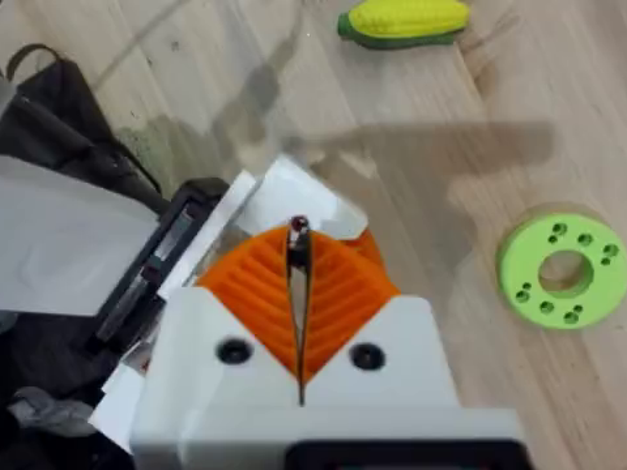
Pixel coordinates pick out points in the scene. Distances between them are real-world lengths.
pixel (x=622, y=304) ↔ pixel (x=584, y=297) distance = 4.4 cm
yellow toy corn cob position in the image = (x=404, y=21)
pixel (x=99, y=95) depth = 40.2 cm
